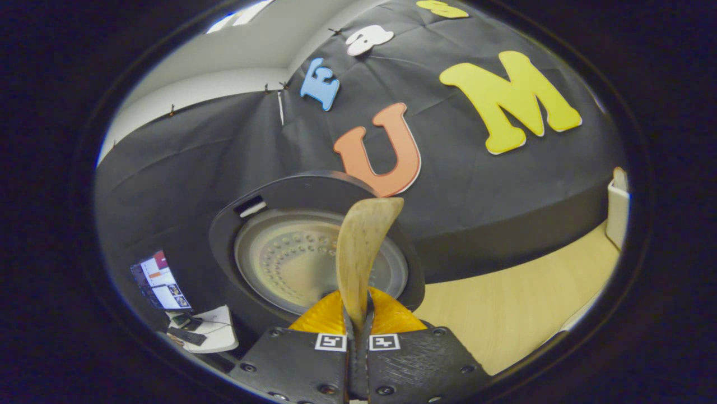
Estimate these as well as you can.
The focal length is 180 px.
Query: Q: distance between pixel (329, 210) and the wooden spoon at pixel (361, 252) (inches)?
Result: about 2.3 inches
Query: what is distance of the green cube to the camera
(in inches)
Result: This image doesn't seem to have a green cube in it.
